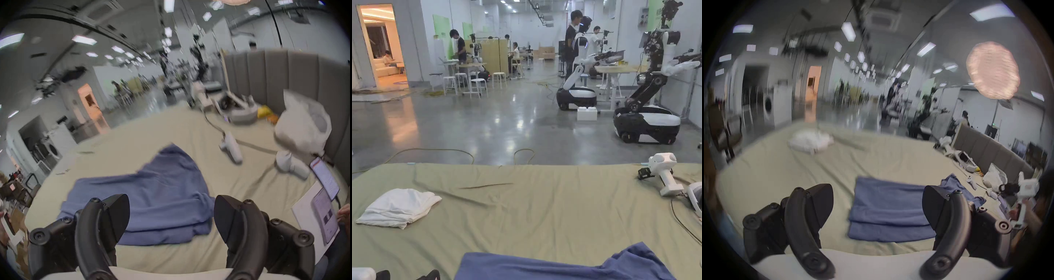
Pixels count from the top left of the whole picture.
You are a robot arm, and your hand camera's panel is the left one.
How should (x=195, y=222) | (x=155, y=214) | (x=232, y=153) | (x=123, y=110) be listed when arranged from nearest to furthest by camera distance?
1. (x=195, y=222)
2. (x=155, y=214)
3. (x=232, y=153)
4. (x=123, y=110)

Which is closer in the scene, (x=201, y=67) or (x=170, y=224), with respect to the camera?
(x=170, y=224)

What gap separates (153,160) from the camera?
1.323 feet

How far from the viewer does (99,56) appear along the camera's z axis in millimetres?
4746

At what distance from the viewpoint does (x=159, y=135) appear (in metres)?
0.625

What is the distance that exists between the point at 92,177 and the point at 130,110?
12.748 ft

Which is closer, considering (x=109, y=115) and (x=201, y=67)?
(x=201, y=67)

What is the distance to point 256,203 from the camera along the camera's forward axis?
21.1cm

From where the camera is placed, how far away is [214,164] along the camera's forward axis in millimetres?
364

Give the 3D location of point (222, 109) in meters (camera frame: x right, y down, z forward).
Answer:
(0.283, -0.182, 0.639)

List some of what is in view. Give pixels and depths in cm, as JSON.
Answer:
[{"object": "white controller", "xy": [231, 146], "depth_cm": 36.6}]

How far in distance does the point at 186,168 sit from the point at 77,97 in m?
8.431

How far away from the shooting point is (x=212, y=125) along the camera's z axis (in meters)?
0.554

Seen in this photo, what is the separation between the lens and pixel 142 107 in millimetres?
3737

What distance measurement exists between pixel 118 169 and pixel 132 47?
25.632ft

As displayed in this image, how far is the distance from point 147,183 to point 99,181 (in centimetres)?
26.9

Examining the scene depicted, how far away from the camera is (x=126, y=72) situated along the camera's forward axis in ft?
19.043

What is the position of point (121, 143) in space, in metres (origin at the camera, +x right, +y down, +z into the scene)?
(-0.346, 0.019, 0.692)
